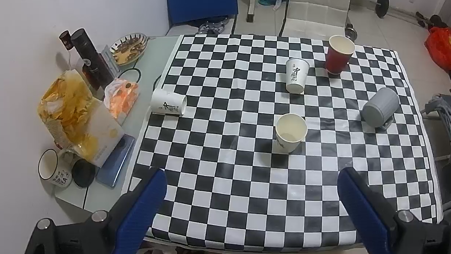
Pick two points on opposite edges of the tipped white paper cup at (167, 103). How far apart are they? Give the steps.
Real span ~ 6.6 cm
Edges: (166, 115), (170, 91)
Apparent span = sqrt((170 - 166)**2 + (115 - 91)**2) = 24 px
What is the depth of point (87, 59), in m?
0.513
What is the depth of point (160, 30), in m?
1.206
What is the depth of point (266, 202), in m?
0.480
